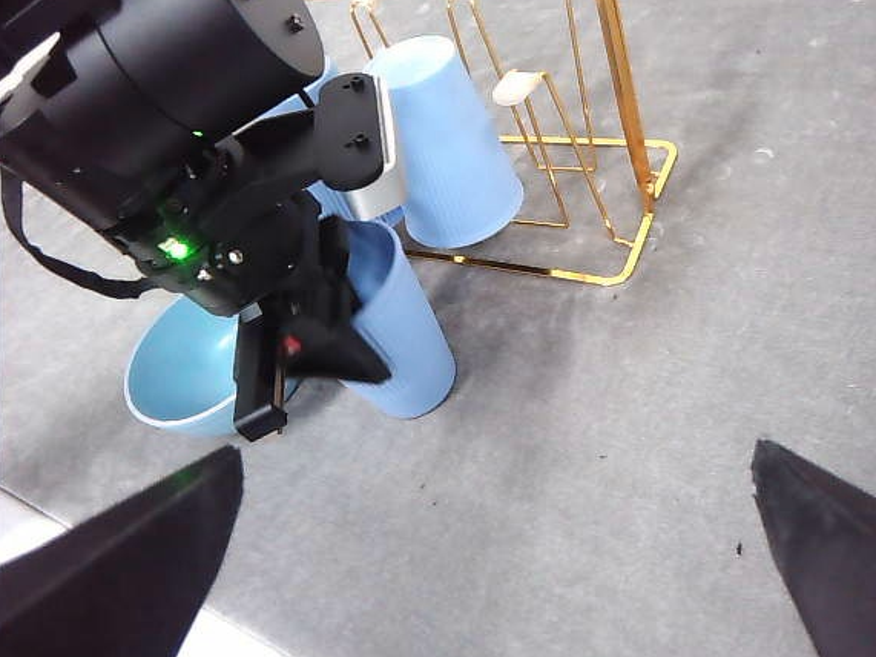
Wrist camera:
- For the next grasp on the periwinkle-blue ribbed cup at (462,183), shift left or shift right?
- Left
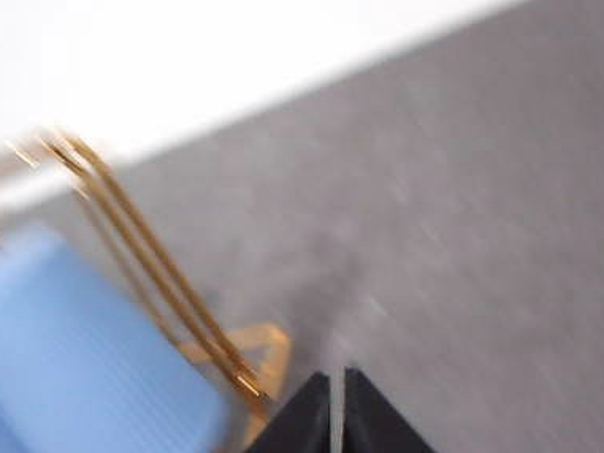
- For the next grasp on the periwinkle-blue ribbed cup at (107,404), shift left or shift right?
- Left
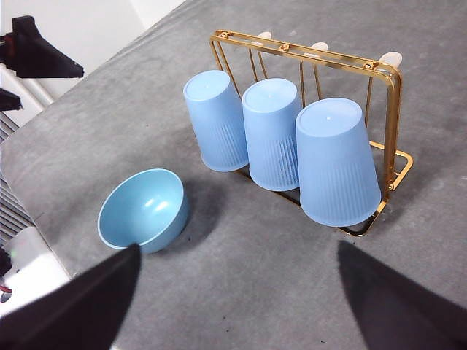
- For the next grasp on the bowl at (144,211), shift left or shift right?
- Left
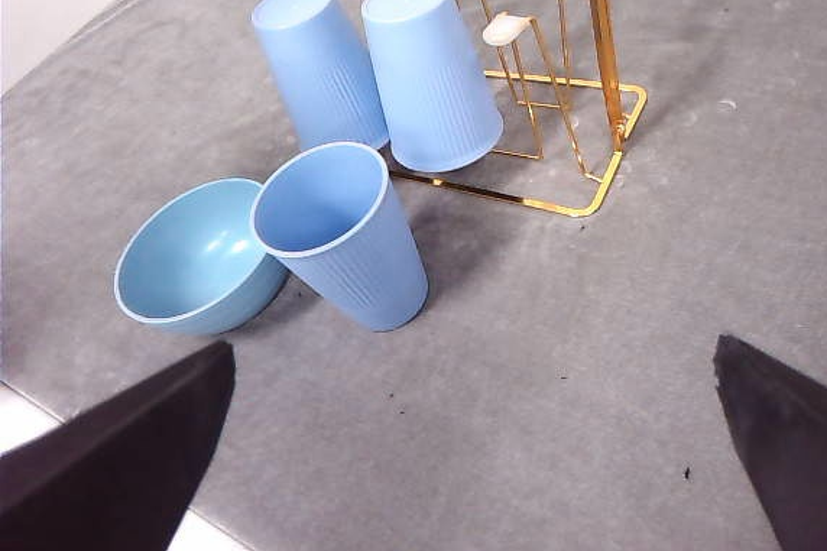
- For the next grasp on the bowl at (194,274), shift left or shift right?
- Left
